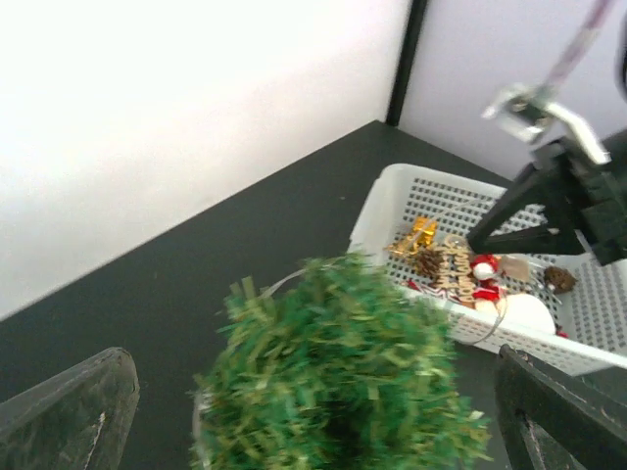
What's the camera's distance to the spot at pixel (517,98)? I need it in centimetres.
25.1 centimetres.
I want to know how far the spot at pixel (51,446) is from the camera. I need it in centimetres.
6.7 centimetres.
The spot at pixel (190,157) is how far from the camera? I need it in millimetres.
580 millimetres.
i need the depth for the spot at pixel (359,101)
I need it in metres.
0.848 metres.
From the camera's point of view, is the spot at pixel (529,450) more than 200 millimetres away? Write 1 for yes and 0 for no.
0
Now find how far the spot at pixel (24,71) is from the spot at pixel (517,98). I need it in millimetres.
440 millimetres.
